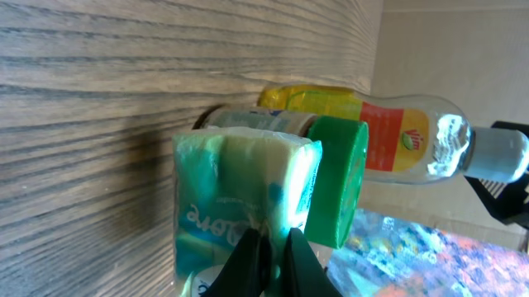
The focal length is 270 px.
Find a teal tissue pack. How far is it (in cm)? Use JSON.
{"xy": [246, 168], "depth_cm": 9.0}
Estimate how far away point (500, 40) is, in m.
0.670
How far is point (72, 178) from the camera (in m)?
0.095
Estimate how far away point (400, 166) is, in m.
0.166
